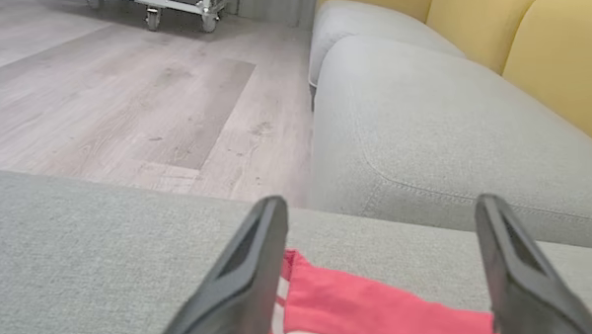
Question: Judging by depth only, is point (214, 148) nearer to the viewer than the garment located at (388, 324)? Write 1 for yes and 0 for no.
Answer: 0

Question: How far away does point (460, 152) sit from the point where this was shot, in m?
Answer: 0.65 m from the camera.

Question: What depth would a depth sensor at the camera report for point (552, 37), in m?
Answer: Maybe 1.28 m.

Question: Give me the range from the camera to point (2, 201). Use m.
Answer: About 0.36 m.

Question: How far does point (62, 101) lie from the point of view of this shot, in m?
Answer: 1.51 m, roughly.

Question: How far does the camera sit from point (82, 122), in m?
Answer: Around 1.39 m.

